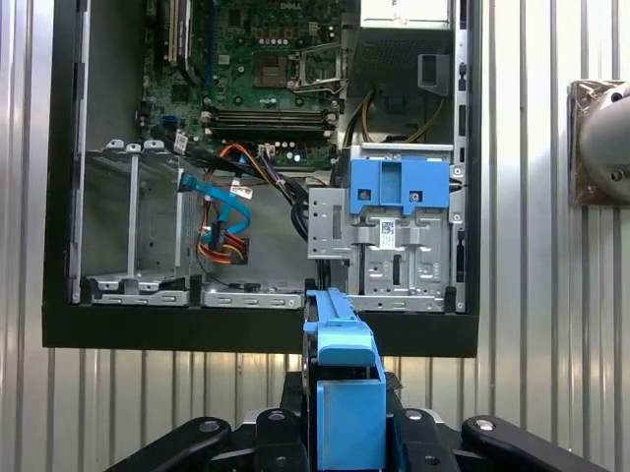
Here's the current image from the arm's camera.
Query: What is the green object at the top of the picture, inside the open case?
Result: A computer motherboard
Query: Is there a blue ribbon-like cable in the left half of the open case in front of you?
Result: Yes, a blue cable is curled up there.
Query: How far away does the point at (x=389, y=251) sit from the point where this was shot? Tell me briefly.
Result: About 32.9 cm.
Query: Give me the direct distance from the point at (x=389, y=251) to the point at (x=512, y=28). Tell me briefly.
Result: Close to 38.7 cm.
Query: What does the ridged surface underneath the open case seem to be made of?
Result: Corrugated metal
